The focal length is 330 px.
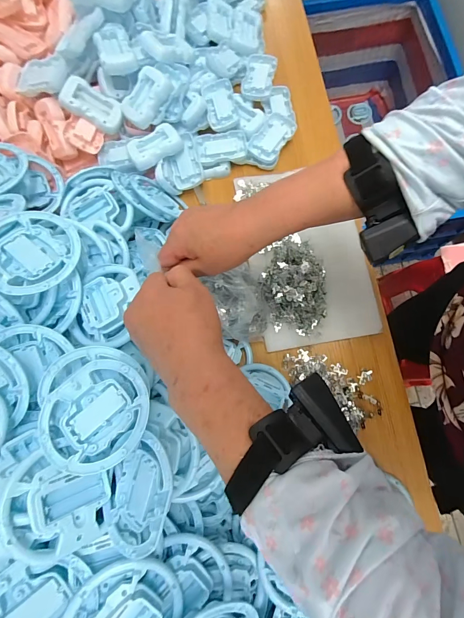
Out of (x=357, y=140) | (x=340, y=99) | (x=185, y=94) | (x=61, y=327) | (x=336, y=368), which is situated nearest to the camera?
(x=357, y=140)

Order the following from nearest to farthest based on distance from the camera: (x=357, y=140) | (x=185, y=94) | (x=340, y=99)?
(x=357, y=140) < (x=185, y=94) < (x=340, y=99)

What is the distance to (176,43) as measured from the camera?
1.820 feet

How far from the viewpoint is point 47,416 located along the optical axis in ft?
1.158

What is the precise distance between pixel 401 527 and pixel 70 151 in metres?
0.654

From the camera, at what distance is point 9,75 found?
550 millimetres

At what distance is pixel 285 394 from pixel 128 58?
56.6cm

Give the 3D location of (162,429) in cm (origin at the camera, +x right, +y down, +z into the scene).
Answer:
(-6.9, 12.6, 35.6)

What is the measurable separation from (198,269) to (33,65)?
1.561 ft

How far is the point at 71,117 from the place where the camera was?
21.55 inches

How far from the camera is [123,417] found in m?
0.349

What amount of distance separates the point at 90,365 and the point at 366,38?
4.821 feet

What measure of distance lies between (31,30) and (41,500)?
2.271 feet

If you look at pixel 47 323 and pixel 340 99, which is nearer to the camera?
pixel 47 323

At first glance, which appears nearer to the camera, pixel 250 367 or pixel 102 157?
pixel 250 367

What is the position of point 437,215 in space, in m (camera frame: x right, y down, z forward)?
(0.173, -0.078, 0.250)

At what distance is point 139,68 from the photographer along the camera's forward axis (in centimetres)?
52.3

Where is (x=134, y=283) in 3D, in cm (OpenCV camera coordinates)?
(-11.6, -3.2, 42.0)

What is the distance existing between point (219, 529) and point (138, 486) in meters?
0.165

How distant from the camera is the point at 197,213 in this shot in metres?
0.322

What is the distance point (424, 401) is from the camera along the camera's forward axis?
1135mm

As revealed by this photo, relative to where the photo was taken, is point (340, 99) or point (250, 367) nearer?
point (250, 367)

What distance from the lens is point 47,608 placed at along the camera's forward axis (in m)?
0.325
